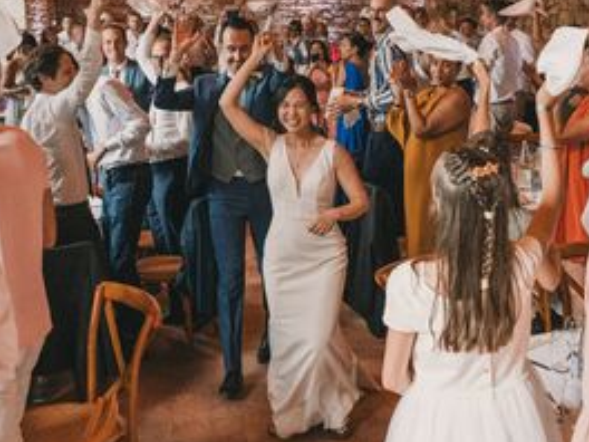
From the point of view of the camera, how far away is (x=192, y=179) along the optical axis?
12.9ft

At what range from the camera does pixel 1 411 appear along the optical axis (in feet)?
8.15

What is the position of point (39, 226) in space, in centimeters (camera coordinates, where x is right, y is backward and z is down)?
(-74, -267, 1)

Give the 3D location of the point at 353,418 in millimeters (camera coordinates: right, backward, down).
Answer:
(238, -3729, 780)

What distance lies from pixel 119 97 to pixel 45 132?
629mm

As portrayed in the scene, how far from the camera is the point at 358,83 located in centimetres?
705

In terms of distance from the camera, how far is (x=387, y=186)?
16.9 feet

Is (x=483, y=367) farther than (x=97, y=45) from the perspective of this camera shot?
No

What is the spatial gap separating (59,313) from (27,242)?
1.06m

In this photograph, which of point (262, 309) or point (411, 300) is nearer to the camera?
point (411, 300)

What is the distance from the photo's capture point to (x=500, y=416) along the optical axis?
192 cm

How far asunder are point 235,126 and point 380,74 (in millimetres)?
2340

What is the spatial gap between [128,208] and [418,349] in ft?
9.34

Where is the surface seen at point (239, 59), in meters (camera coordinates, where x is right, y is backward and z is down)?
(-0.25, -4.12, -0.74)

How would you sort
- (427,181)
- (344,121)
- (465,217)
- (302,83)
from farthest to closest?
(344,121) → (427,181) → (302,83) → (465,217)

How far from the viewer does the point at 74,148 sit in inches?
155

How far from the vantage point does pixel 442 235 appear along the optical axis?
73.1 inches

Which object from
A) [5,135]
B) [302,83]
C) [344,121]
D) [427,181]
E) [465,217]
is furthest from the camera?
[344,121]

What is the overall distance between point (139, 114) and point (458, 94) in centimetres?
156

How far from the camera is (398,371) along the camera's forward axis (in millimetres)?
2011

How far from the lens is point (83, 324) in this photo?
365cm

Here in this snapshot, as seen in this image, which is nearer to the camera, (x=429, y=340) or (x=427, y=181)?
(x=429, y=340)

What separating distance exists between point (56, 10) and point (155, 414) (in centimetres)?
1184
